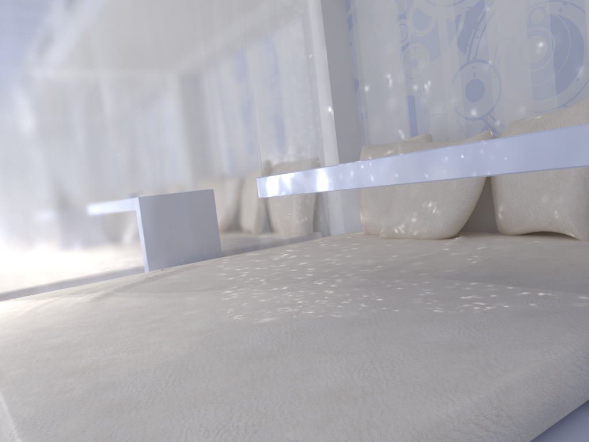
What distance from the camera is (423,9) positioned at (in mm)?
2710

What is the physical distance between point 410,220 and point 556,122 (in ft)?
2.36

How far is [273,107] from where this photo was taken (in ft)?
9.63

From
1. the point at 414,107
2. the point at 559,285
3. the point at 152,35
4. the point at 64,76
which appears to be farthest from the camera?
the point at 414,107

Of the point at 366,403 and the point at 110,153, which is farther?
the point at 110,153

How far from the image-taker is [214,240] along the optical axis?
272cm

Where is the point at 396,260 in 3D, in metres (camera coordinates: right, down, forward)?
(0.36, 0.14, 1.80)

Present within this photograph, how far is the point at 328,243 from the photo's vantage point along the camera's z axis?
2.54 m

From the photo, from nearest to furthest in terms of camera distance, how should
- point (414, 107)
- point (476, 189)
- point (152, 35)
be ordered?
point (476, 189), point (152, 35), point (414, 107)

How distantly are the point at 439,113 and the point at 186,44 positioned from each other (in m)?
1.37

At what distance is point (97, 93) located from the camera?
238 cm

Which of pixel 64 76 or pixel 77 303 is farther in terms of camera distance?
pixel 64 76

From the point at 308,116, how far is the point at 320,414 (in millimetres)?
2570

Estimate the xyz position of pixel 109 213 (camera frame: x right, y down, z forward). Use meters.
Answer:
(-0.88, -0.04, 2.42)

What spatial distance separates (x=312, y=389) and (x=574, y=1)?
2091mm

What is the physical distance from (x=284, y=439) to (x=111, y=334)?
2.52 feet

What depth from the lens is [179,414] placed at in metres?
0.74

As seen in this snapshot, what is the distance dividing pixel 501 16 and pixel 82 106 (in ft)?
6.48

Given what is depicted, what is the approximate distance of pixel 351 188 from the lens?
124 cm

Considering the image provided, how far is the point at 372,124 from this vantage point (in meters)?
3.13

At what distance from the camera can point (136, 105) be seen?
8.10ft

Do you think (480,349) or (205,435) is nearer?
(205,435)

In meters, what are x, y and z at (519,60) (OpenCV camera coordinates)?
(1.02, -0.73, 2.32)
